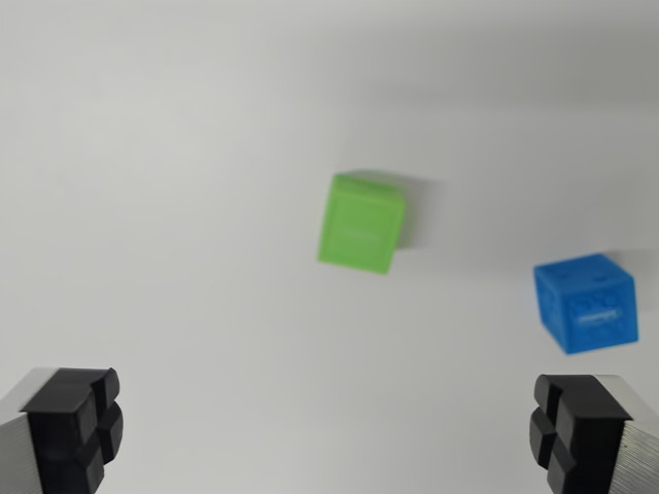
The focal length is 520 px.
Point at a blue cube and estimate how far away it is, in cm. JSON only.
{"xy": [585, 303], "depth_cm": 38.3}
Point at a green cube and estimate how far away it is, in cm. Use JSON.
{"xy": [360, 224], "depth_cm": 37.1}
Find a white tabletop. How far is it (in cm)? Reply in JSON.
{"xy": [185, 206], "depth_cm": 42.5}
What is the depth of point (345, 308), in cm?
44.9
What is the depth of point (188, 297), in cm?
45.1
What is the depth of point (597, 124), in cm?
39.3
